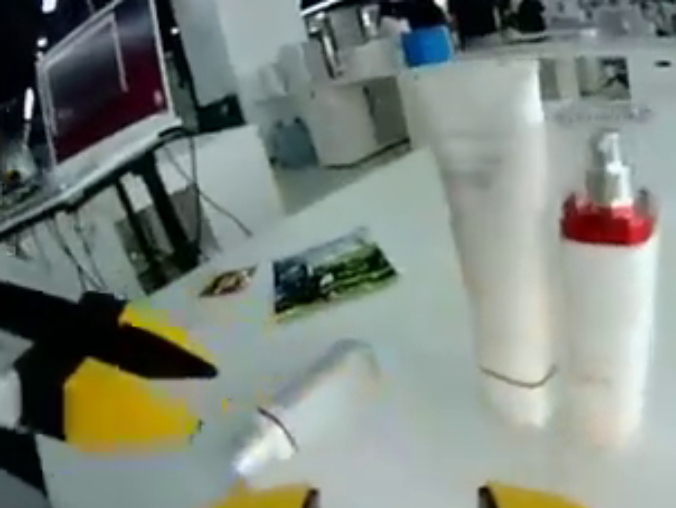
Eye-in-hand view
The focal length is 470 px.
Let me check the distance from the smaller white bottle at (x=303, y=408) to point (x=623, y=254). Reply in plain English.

Looks like 19.9 cm.

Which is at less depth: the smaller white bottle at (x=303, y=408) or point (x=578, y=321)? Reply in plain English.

Looks like point (x=578, y=321).

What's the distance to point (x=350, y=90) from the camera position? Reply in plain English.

Roughly 366.9 cm.

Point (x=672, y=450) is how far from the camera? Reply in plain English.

I'd say 18.1 cm.

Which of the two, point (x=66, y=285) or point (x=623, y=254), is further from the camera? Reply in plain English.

That's point (x=66, y=285).

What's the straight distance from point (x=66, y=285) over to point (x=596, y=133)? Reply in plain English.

They're about 23.1 cm apart.

